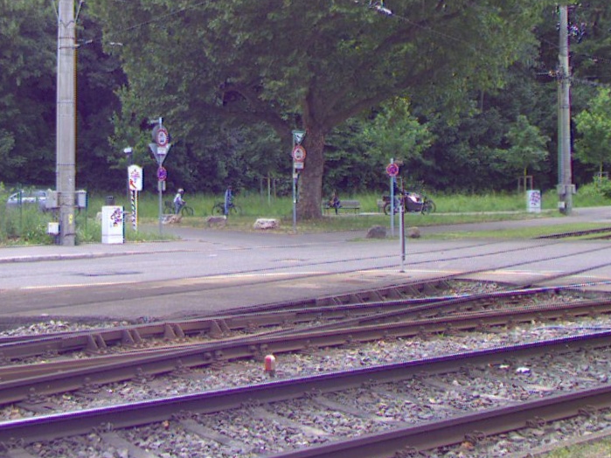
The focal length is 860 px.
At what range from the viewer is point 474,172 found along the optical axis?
64188 millimetres

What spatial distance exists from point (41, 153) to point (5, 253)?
3447 centimetres

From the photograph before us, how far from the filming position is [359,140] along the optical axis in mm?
61830

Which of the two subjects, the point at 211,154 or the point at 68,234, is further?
the point at 211,154

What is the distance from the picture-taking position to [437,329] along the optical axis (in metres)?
10.7

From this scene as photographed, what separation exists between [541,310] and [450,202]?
1542 inches

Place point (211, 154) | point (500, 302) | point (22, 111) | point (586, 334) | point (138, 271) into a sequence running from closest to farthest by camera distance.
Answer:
point (586, 334)
point (500, 302)
point (138, 271)
point (22, 111)
point (211, 154)

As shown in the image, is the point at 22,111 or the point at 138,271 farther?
the point at 22,111

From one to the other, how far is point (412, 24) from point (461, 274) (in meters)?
22.1

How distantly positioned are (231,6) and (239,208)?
1261 cm

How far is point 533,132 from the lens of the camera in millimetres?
57162

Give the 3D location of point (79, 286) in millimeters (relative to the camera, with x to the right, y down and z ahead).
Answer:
(-3320, 827, 12382)

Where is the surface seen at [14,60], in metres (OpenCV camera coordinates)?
(-16.90, -9.35, 47.65)

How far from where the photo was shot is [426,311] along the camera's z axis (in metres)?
12.3

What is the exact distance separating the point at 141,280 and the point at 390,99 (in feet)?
107

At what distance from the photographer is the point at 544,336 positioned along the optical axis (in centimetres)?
953

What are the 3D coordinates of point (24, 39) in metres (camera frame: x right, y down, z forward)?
(-16.29, -10.58, 47.83)

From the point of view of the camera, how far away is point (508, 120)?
57.3 meters

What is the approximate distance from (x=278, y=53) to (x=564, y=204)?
2338 centimetres

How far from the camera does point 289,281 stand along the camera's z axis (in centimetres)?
1367

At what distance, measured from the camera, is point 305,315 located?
11432mm

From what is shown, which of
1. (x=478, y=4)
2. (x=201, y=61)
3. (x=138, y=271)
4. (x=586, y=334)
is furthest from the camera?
(x=201, y=61)

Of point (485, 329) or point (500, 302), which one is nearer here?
point (485, 329)
